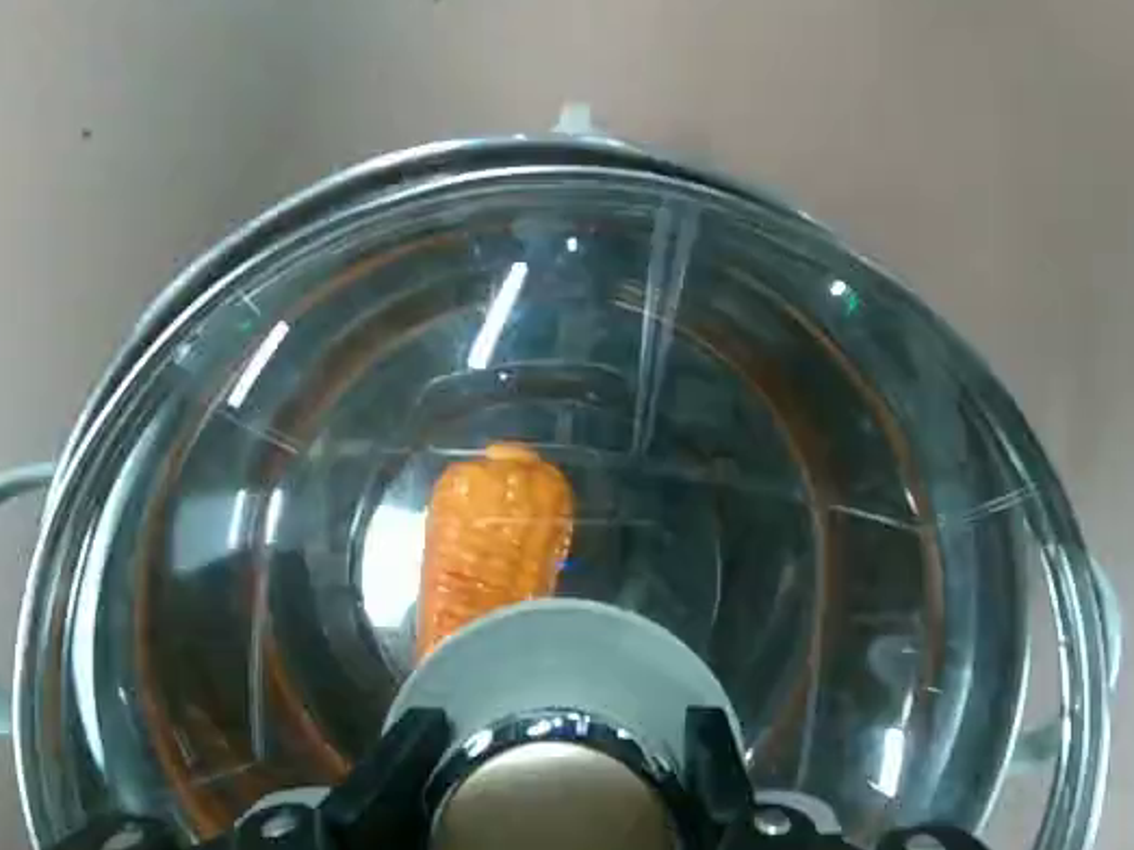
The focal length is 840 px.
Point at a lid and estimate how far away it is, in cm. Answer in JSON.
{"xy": [720, 434], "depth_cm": 26.0}
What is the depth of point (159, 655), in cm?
21.0
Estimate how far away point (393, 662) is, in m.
0.27
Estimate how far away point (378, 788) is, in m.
0.12
